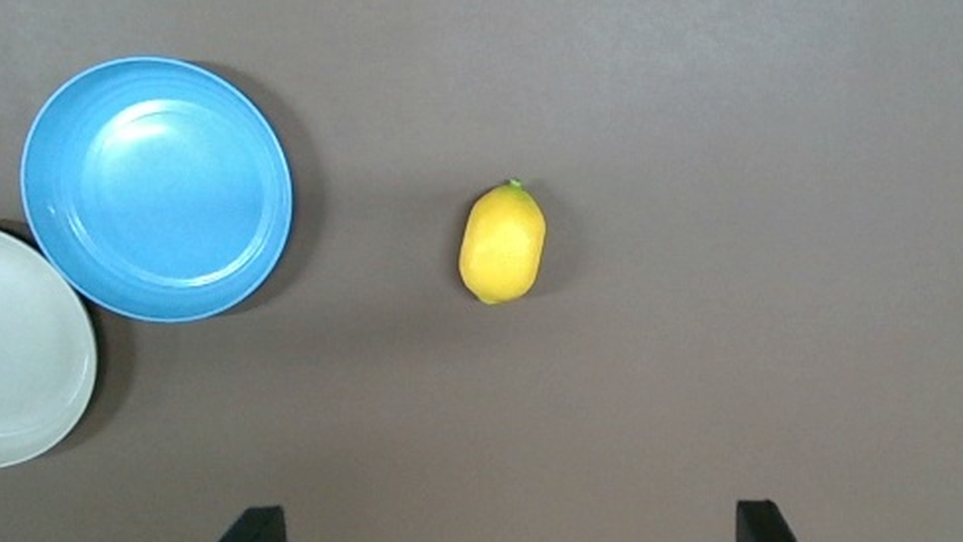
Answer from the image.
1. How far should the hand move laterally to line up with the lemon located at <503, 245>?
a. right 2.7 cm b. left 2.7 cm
b. left 2.7 cm
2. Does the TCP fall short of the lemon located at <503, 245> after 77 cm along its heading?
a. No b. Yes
a. No
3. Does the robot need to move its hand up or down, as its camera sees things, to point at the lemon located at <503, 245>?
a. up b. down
a. up
